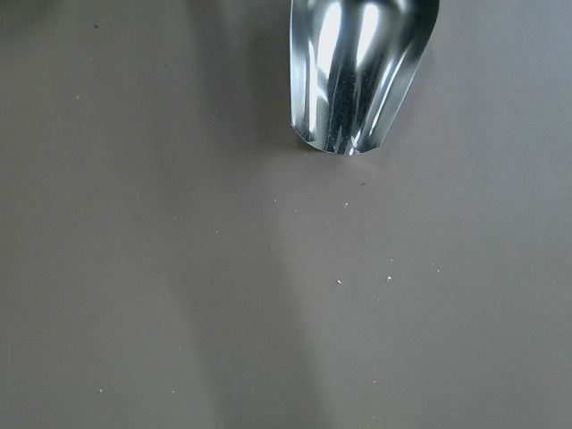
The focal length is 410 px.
the surface at (43, 46) distance to camera (m)	0.34
range to the surface at (189, 278) (m)	0.34
range to the surface at (457, 26) (m)	0.30
the surface at (182, 319) range from camera (m)	0.35
measured distance the surface at (214, 51) to the surface at (350, 327) (m)	0.24
